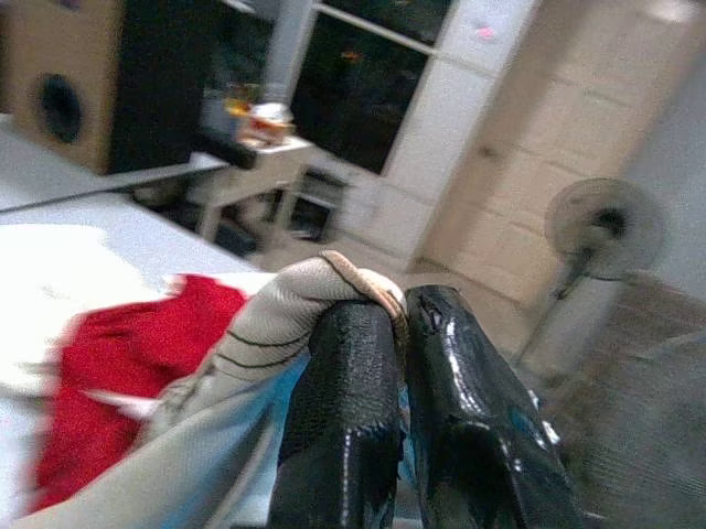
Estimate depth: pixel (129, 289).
Approx. 539 mm.
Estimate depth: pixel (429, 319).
Approx. 78 mm.
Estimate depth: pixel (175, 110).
Approx. 877 mm.
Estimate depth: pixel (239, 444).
Approx. 102 mm.
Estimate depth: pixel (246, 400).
Approx. 101 mm.
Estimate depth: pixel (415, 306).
Approx. 83 mm.
